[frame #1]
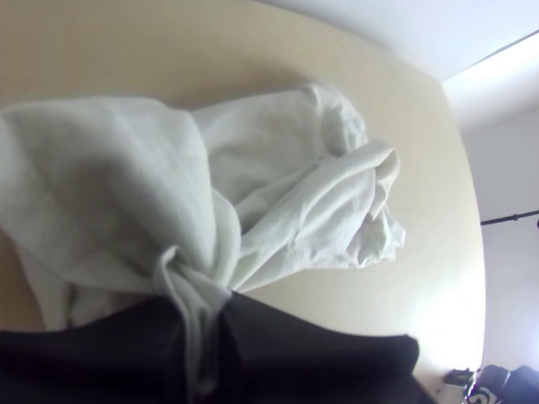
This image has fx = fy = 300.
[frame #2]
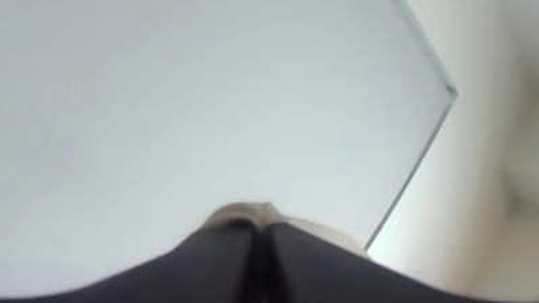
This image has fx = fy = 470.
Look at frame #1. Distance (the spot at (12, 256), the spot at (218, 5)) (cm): 35.2
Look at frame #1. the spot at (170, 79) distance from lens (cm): 25.5
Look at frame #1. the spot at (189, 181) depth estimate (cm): 11.8
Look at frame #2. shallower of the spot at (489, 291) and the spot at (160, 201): spot at (160, 201)
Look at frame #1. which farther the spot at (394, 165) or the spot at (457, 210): spot at (457, 210)
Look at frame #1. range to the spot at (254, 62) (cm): 31.5
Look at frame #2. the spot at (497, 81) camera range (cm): 154.4
